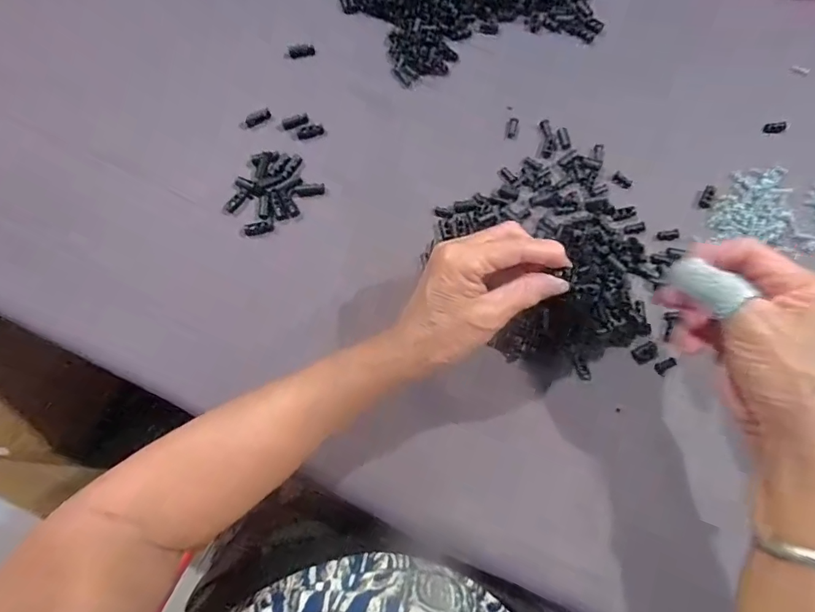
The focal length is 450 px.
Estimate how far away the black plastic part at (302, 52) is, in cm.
43.6
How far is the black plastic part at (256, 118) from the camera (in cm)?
41.6
